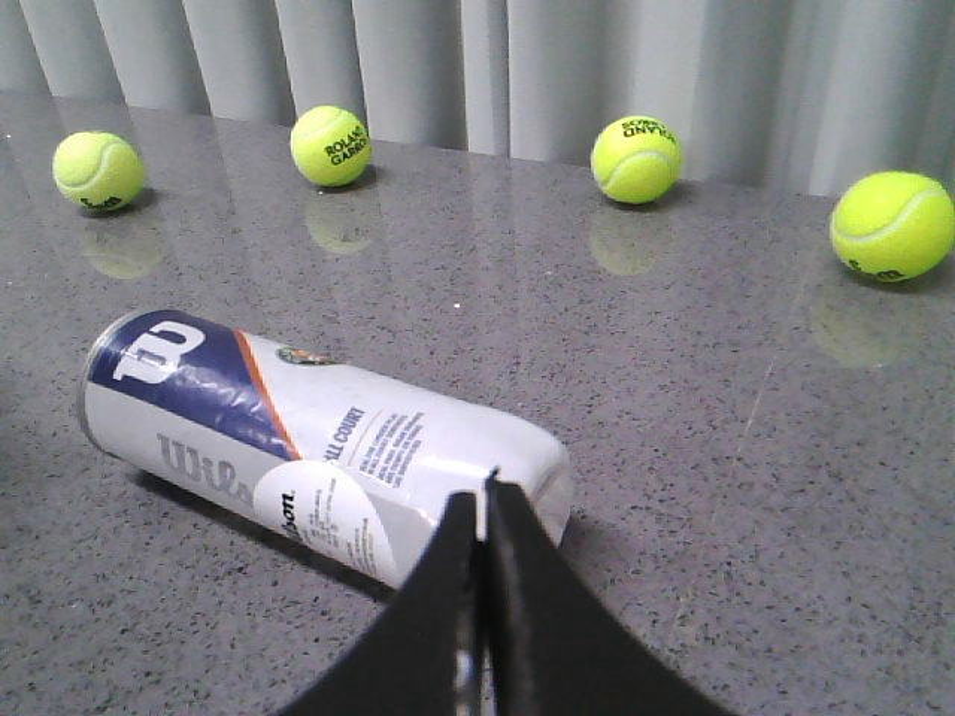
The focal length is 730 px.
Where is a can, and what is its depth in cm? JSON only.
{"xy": [339, 455], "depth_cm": 25.6}
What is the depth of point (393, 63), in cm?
71.9
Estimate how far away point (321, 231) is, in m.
0.580
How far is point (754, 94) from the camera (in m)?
0.598
